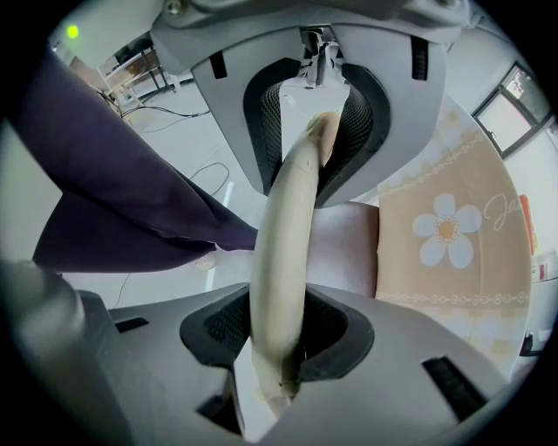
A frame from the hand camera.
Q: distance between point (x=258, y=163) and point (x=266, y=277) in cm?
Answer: 7.0cm.
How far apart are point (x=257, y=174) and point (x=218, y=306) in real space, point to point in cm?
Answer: 8.7cm.
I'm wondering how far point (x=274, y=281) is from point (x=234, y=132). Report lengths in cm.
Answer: 8.7cm.
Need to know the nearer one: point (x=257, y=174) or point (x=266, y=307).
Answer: Point (x=266, y=307).
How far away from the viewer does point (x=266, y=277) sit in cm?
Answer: 7.1cm.
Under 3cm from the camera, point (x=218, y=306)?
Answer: No.
